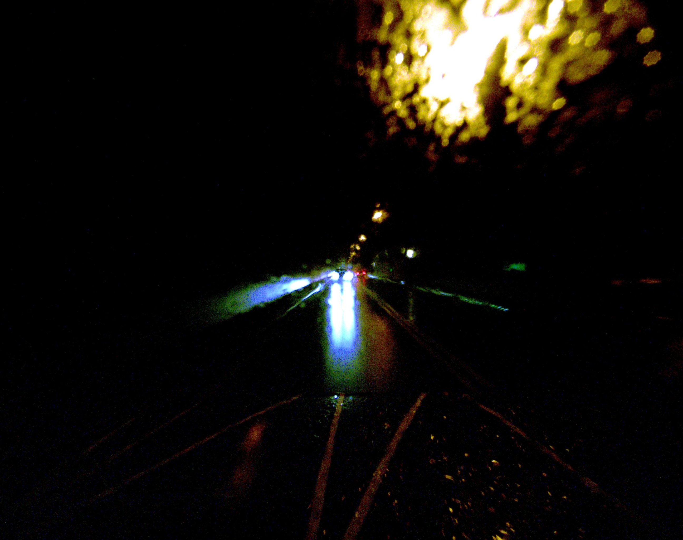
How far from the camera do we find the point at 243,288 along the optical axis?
8.17 meters

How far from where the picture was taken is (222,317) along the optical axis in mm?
6553

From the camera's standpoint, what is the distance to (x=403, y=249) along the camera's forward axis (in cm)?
2701

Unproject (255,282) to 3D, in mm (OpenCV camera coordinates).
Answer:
(-3418, 377, 9367)

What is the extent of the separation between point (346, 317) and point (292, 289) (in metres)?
7.57

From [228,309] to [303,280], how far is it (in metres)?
13.2

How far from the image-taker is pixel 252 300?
872 centimetres

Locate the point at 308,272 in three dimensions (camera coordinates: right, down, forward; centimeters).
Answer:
(-337, -1, 2393)

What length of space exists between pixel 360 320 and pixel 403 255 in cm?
2112

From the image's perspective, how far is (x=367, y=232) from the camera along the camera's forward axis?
22885mm

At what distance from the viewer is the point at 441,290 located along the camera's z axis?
15.3 m

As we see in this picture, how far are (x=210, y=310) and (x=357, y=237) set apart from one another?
20.9 m

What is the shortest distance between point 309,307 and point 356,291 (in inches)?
271

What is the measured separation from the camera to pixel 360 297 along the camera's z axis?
14040 millimetres

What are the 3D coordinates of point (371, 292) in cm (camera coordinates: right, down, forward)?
(197, 136, 1632)

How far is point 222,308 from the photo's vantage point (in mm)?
6623

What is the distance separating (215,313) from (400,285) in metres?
17.4

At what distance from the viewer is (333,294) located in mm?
15723
